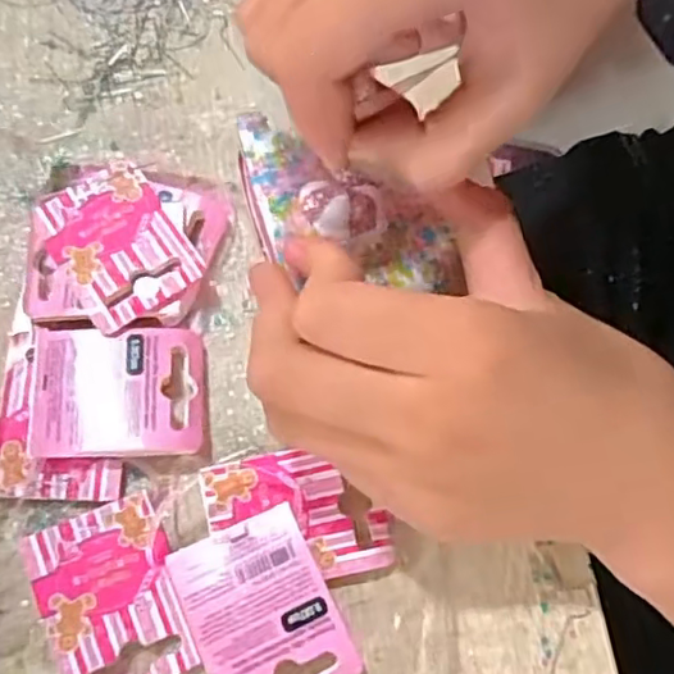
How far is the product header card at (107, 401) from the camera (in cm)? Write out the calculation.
Endpoints: (30, 394), (207, 394)
Real size ≈ 6.2 cm
Apparent size = 207 - 30 = 177 px
Focal length ≈ 750 px
Distance = focal length × real size / apparent size = 750 × 6.2 / 177 = 26.3 cm
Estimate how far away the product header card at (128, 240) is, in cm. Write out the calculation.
Endpoints: (29, 265), (206, 265)
Real size ≈ 6.5 cm
Apparent size = 206 - 29 = 177 px
Distance = focal length × real size / apparent size = 750 × 6.5 / 177 = 27.5 cm
